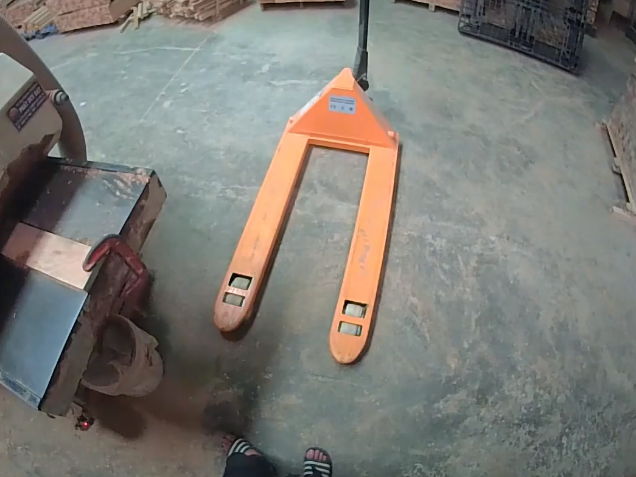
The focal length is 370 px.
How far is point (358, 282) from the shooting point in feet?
5.553

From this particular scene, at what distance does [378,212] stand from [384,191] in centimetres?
13.6

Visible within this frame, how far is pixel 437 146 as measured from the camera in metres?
2.322

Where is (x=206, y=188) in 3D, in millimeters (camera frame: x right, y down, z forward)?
(-662, -303, 2151)

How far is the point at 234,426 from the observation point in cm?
142.4

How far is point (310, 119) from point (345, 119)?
0.213m

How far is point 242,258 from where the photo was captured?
1763 millimetres

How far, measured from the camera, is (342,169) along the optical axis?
7.036ft

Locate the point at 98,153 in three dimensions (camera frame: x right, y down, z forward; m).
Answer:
(-1.622, -0.646, 2.383)

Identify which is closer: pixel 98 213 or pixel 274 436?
pixel 98 213

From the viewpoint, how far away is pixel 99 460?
1296 mm

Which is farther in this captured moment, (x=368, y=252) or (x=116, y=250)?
(x=368, y=252)

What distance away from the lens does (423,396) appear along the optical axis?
151.2cm

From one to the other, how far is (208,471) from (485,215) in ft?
6.379

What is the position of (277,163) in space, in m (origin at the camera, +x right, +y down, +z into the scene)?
(-0.227, -0.428, 2.108)

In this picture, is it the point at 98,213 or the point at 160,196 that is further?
the point at 160,196

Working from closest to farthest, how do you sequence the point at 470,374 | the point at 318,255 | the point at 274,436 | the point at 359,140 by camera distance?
the point at 274,436 → the point at 470,374 → the point at 318,255 → the point at 359,140

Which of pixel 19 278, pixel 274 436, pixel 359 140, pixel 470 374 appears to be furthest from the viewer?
pixel 359 140

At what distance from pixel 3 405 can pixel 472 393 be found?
8.061 ft

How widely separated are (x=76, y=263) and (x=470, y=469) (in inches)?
67.37

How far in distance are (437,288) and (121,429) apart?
1.657 metres

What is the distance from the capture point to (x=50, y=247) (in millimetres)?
760

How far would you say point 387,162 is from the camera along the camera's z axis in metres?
2.101
